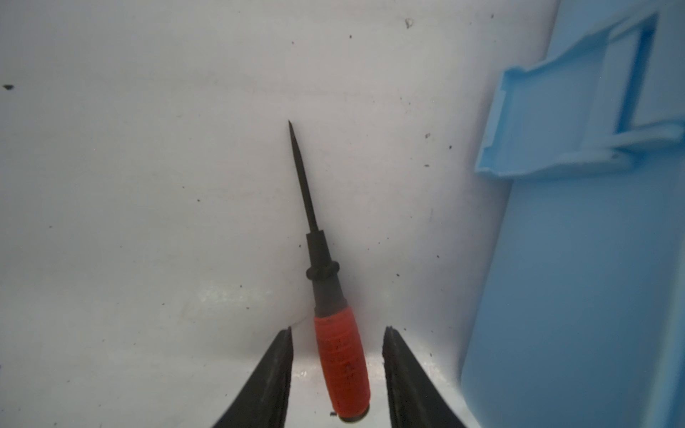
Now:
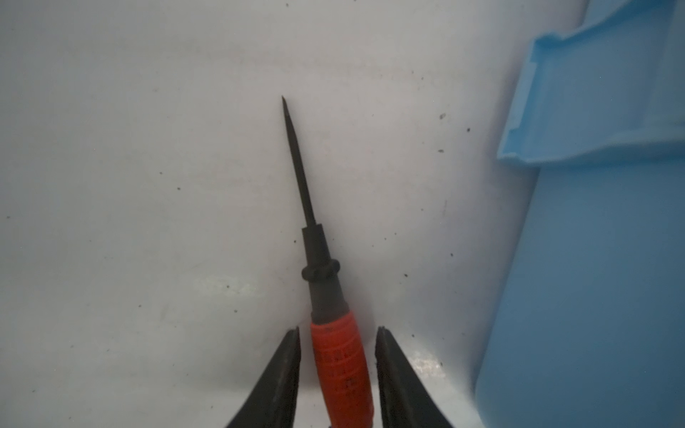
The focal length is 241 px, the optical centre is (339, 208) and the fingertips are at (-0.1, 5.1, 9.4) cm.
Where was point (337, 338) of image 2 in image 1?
[336, 329]
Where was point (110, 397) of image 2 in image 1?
[134, 385]
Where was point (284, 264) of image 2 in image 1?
[290, 265]
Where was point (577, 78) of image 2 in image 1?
[537, 105]
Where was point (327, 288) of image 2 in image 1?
[328, 285]
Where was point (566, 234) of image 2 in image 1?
[531, 236]
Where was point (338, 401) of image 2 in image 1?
[338, 383]
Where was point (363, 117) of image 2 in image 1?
[358, 137]
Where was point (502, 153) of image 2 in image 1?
[478, 167]
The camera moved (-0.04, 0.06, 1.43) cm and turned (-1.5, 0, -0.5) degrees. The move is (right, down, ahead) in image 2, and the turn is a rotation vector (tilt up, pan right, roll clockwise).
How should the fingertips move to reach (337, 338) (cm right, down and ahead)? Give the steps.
Match in image 1: (336, 329)
Lens distortion: small
Corrected for the turn = (336, 329) rotated by (1.5, 0, 0.5) degrees = (335, 321)
Disparity in y = 321 - 338 = -17 px
Pixels from centre = 321 - 208 = 113 px
Depth = (focal length × move down - pixels from centre × move ahead) / disparity = (241 × 0.06 - 113 × 1.43) / (-17) = (14.46 - 161.59) / (-17) = -147.13 / (-17) = 8.7 cm
Right of the camera ≈ -0.1 cm
Down from the camera ≈ 4.4 cm
Offset = (right, down, depth) - fingertips = (-0.1, 4.4, 8.7) - (-0.1, 5.1, 9.4) = (0.0, -0.7, -0.7) cm
Would the fingertips close on that exact spot? yes
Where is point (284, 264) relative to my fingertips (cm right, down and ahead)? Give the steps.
Match in image 1: (290, 265)
Lens distortion: small
Corrected for the turn = (290, 265) rotated by (1.5, 0, 0.5) degrees = (290, 258)
Disparity in x = 290 - 284 = 6 px, too small to triangulate
Depth by eye ≈ 10.0 cm
Right of the camera = (x - centre x) × depth / focal length = (284 - 339) × 10.0 / 241 = -2.3 cm
Down from the camera = (y - centre y) × depth / focal length = (264 - 208) × 10.0 / 241 = 2.3 cm
Offset = (right, down, depth) - fingertips = (-2.3, 2.3, 10.0) - (-0.1, 5.1, 9.4) = (-2.2, -2.8, 0.6) cm
Would the fingertips close on that exact spot? no
